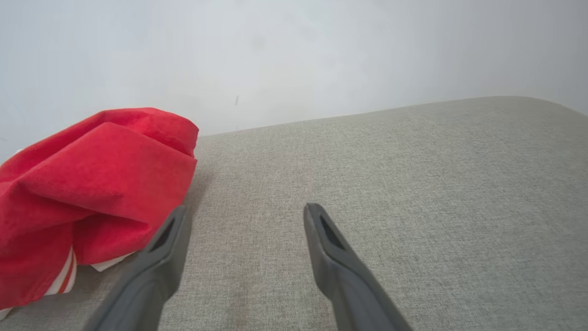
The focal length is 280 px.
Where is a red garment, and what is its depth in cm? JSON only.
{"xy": [85, 193], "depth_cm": 15.2}
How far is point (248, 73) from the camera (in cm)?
49.7
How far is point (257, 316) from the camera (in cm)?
16.4
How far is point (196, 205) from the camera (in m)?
0.255
